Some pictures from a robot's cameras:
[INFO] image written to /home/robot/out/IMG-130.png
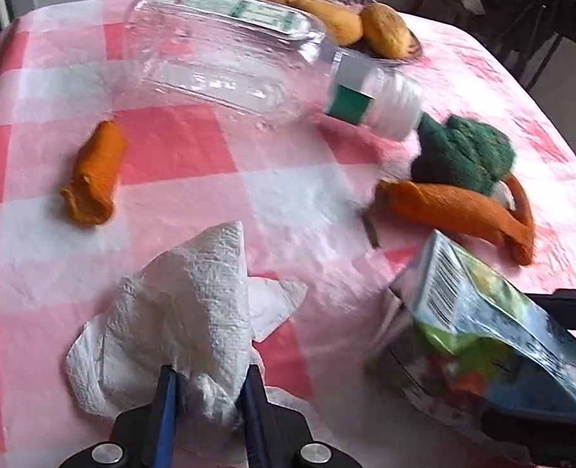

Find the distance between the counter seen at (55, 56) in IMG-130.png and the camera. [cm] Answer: 20.7cm
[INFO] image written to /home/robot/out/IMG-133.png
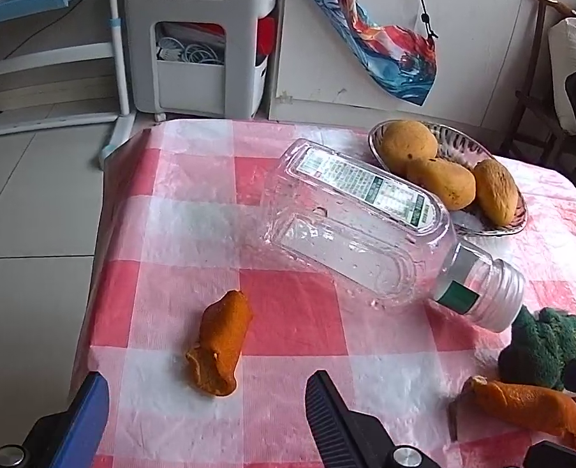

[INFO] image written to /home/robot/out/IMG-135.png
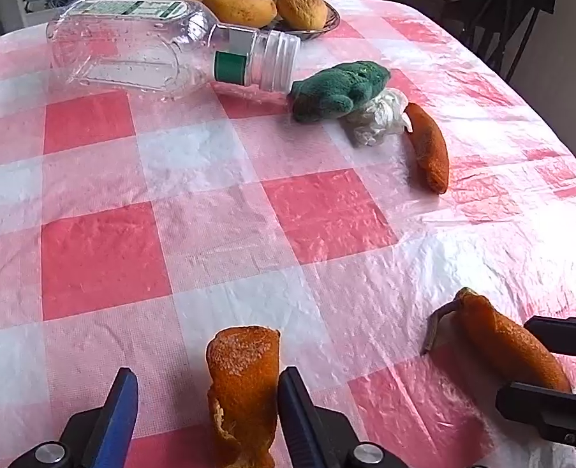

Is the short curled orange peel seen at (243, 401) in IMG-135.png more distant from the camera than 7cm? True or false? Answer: True
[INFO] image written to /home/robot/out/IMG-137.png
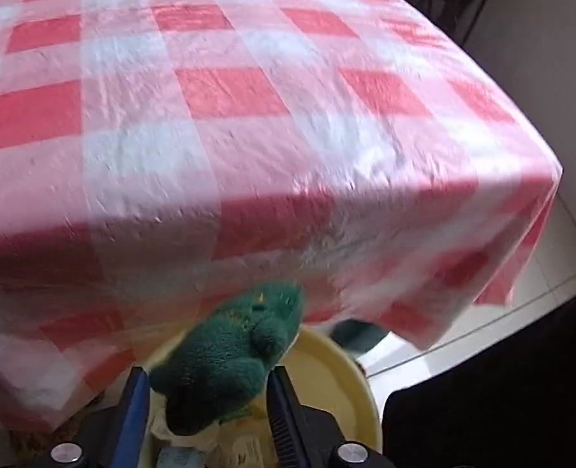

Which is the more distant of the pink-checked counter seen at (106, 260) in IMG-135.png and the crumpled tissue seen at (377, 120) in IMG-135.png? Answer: The crumpled tissue
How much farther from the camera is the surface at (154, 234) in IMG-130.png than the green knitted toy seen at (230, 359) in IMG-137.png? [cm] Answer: 3.3cm
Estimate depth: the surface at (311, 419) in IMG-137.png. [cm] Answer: 9.3cm
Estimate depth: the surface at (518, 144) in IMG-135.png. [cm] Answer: 28.5cm
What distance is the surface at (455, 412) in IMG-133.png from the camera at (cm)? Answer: 18.3cm
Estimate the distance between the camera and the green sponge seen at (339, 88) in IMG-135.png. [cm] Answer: 22.2cm
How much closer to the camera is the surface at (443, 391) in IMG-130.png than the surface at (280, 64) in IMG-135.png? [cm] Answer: 9.7cm
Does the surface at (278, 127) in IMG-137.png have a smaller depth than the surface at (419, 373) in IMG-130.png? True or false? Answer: False
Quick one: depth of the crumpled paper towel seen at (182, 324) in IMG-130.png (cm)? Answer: 11.6cm
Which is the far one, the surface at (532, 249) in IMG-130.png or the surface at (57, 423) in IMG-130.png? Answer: The surface at (532, 249) in IMG-130.png
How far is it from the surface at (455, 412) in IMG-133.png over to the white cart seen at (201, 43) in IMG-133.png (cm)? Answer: 103.9cm
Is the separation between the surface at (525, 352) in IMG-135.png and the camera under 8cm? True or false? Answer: False
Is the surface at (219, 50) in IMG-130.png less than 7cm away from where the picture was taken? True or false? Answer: False
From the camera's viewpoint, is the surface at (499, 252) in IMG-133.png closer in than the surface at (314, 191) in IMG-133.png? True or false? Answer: False
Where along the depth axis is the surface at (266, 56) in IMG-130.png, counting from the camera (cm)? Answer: 17.6cm
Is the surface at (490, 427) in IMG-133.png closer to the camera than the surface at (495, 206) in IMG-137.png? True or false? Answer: True
